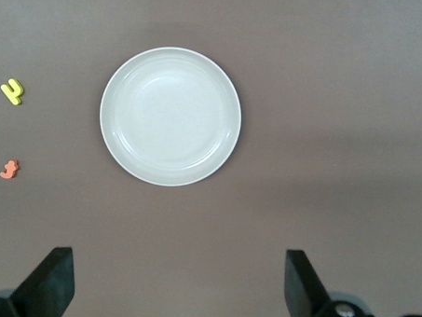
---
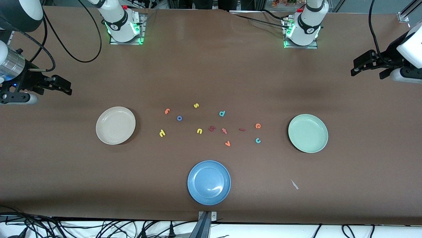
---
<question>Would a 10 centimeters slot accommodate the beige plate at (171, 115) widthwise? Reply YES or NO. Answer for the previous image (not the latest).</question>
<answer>NO</answer>
